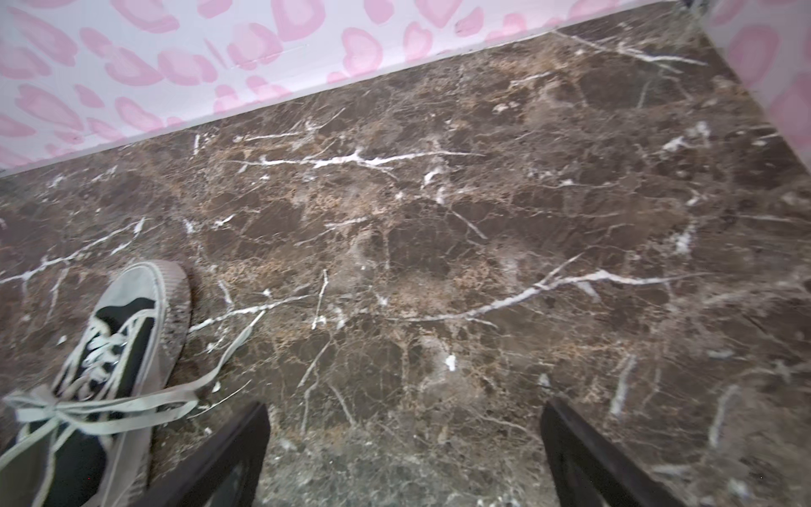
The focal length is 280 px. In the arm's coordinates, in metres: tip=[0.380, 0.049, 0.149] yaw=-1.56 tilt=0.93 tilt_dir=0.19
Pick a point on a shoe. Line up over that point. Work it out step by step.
Shoe: at (74, 460)
Going straight down, the gripper lands at: (445, 405)
Gap right in the picture ≈ -0.264 m
Gap up in the picture ≈ -0.032 m
Picture right, in the arm's axes = (cos(yaw), sin(yaw)) = (cos(-1.56), sin(-1.56)) = (0.011, -1.000)
Picture up, in the arm's axes = (-sin(yaw), cos(yaw)) = (1.000, 0.011)
Move = gap right × picture right + gap up × picture up = -0.264 × (0.011, -1.000) + (-0.032) × (1.000, 0.011) = (-0.035, 0.264) m
Goal = tip + move = (0.380, 0.049) + (-0.035, 0.264) = (0.345, 0.313) m
Length of the move = √((-0.035)² + 0.264²) = 0.266 m
Lined up before the move (within 0.02 m)? 0.266 ≥ 0.02, so no
